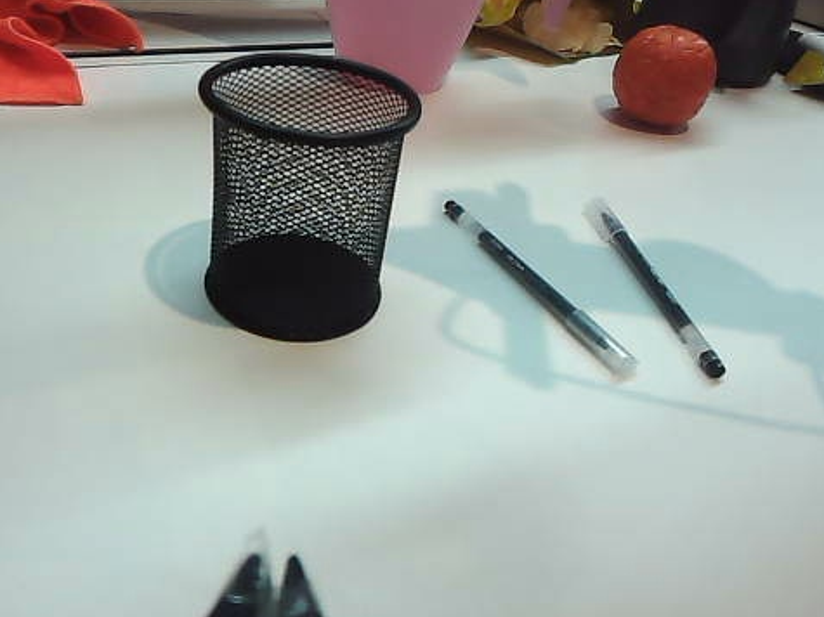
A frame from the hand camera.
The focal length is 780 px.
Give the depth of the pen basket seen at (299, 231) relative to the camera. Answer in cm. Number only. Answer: 31.9
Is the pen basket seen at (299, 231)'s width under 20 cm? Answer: yes
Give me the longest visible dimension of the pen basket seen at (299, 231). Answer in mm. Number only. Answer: 123
